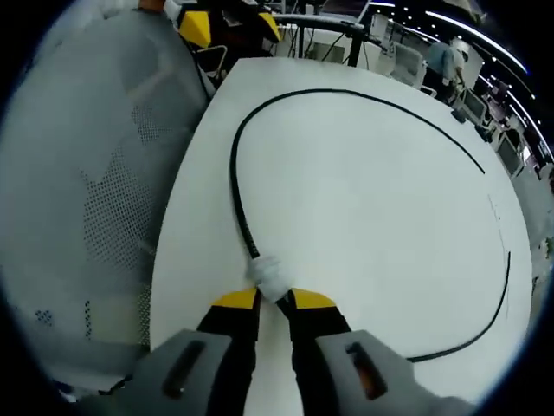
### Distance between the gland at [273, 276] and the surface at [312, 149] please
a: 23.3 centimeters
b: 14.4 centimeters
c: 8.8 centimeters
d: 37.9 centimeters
b

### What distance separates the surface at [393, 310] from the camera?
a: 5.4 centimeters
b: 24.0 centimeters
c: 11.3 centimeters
c

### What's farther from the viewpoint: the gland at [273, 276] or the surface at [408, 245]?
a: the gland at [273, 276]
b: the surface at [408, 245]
b

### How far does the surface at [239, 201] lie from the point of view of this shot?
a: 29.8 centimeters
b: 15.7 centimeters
b

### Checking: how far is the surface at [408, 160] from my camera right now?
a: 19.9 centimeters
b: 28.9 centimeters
a

